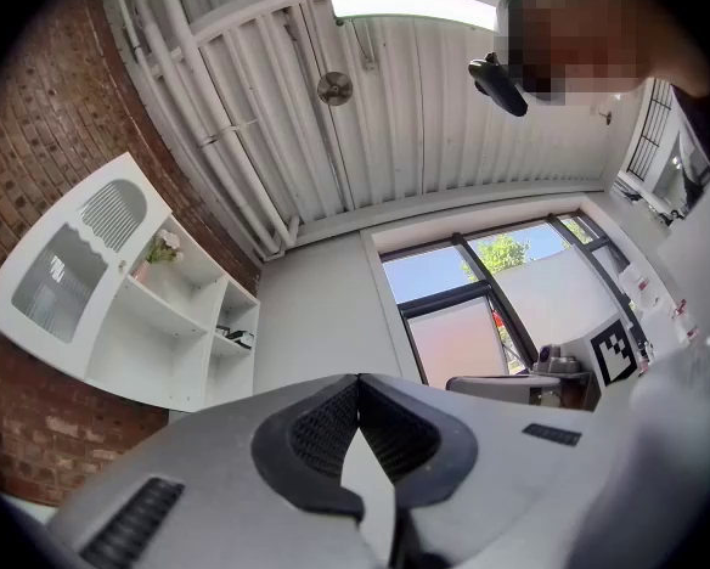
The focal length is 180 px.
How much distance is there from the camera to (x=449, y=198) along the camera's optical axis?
1.767m

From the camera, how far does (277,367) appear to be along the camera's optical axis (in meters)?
1.246

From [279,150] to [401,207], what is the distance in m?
1.310

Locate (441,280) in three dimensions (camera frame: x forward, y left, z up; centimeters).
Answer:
(185.3, -93.1, 4.3)

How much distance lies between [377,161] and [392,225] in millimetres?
664

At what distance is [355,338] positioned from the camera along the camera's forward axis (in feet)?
4.155

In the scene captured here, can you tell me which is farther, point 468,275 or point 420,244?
point 420,244

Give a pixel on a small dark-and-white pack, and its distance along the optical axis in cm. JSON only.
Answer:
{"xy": [238, 337], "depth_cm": 87.6}

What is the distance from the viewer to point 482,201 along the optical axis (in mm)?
1782

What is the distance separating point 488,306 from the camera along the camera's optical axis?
1.606 meters

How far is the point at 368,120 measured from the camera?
1226 mm

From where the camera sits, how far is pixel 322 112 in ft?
3.701

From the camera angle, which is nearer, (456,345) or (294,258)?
(456,345)

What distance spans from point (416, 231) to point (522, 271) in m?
1.362

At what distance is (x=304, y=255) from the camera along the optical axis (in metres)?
1.893

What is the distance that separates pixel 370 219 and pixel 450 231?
98.3 cm

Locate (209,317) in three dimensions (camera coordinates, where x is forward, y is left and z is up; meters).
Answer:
(0.739, 0.691, -0.163)

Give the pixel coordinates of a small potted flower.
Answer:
(163, 248)

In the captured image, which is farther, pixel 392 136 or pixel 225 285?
pixel 392 136
